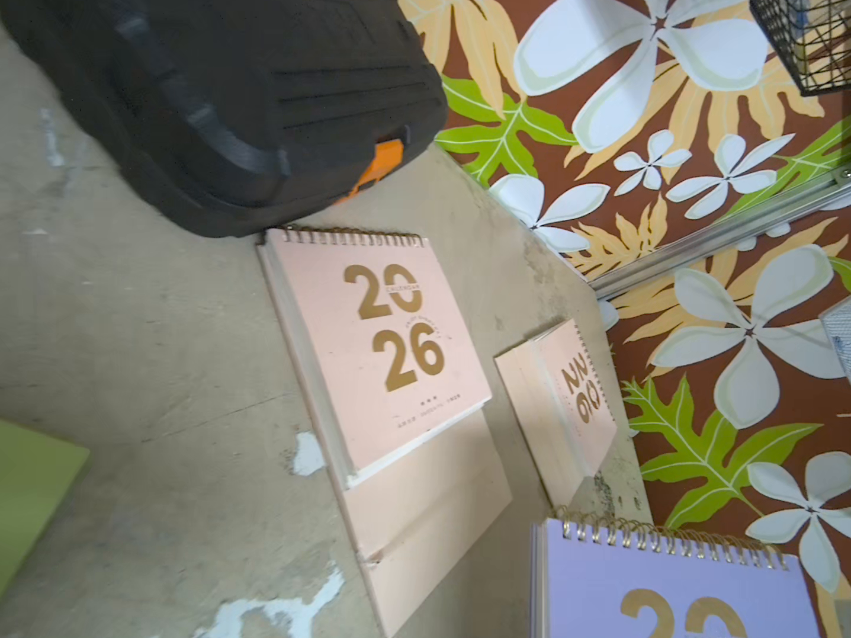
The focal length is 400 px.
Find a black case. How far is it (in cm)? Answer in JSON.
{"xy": [254, 101], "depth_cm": 16.6}
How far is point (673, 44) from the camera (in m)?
0.41
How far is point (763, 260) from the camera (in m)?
0.57
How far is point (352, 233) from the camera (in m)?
0.26
